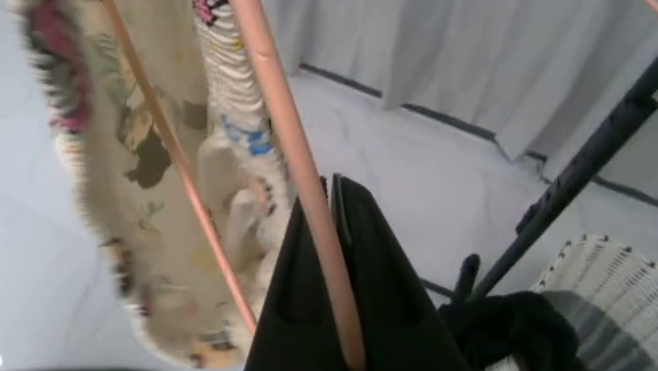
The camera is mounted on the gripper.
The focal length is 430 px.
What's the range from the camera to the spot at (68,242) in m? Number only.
1.13
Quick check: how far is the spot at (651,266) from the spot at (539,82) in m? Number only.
0.67
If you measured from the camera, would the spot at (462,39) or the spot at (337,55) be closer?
spot at (462,39)
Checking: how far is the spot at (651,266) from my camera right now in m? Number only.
0.70
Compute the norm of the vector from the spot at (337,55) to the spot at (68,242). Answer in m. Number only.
1.02
